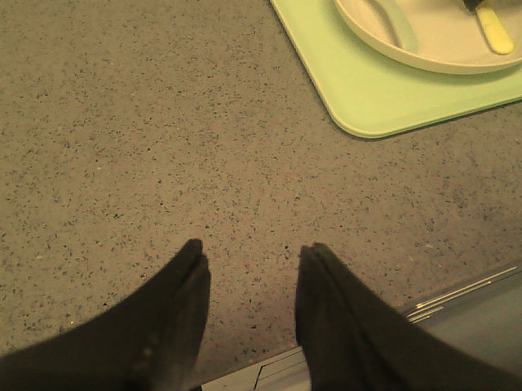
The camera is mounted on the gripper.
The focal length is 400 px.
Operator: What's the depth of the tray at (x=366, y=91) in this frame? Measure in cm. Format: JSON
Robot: {"result_cm": 36.5}
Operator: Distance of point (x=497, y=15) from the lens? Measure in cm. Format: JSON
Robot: {"result_cm": 42.3}
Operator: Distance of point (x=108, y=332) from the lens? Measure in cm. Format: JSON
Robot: {"result_cm": 7.0}
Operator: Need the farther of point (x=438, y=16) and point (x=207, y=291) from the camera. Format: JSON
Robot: {"result": "point (x=438, y=16)"}
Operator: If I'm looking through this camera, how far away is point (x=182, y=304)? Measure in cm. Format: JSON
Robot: {"result_cm": 8.7}
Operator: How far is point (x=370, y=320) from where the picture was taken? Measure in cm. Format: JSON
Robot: {"result_cm": 7.8}
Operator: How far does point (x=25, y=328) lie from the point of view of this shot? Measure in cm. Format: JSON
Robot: {"result_cm": 25.5}
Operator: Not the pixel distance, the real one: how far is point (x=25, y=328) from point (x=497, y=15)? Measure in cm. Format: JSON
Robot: {"result_cm": 50.7}
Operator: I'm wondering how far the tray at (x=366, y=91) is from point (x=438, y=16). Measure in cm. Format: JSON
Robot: {"result_cm": 13.5}
